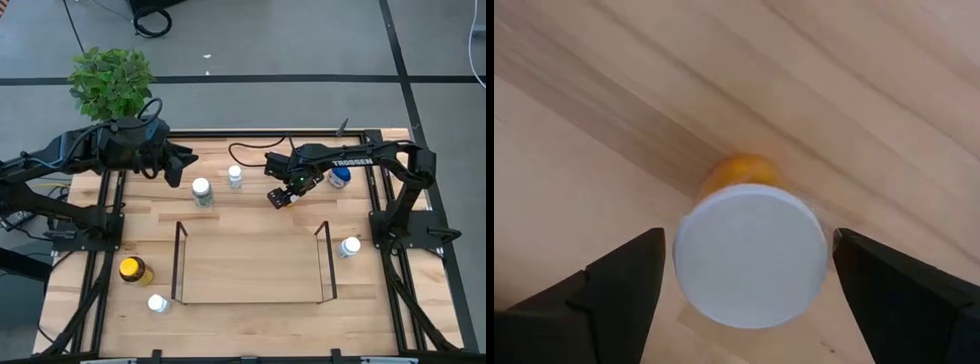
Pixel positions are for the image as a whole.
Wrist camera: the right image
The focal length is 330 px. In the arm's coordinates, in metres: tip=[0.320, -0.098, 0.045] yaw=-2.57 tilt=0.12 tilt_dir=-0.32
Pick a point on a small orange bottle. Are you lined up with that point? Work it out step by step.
Small orange bottle: at (747, 246)
Where the gripper would land: (754, 240)
Offset right in the picture ≈ -0.002 m
Offset up in the picture ≈ 0.004 m
Picture right, in the arm's axes = (cos(yaw), sin(yaw)) = (cos(-2.57), sin(-2.57)) = (-0.841, -0.541)
Picture up, in the arm's axes = (-sin(yaw), cos(yaw)) = (0.541, -0.841)
Move = offset right · picture right + offset up · picture up = -0.002 · (-0.841, -0.541) + 0.004 · (0.541, -0.841) = (0.004, -0.002) m
Goal = tip + move = (0.320, -0.098) + (0.004, -0.002) = (0.324, -0.100) m
Distance to move = √(0.004² + (-0.002)²) = 0.004 m
Lined up (within 0.02 m)? 0.004 < 0.02, so yes
